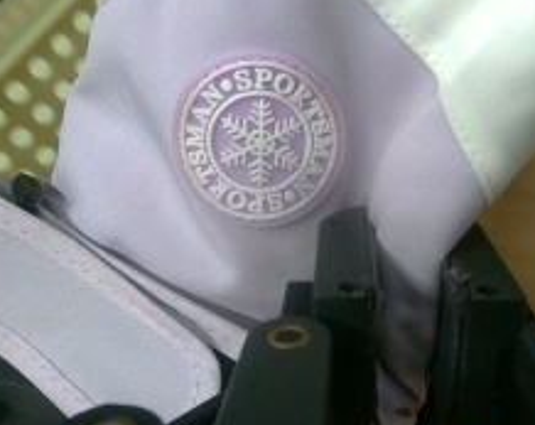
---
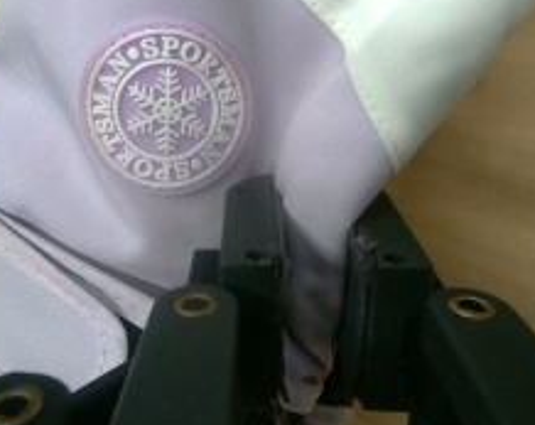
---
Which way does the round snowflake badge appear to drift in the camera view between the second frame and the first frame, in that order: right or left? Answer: right
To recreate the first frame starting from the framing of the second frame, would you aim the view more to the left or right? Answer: left
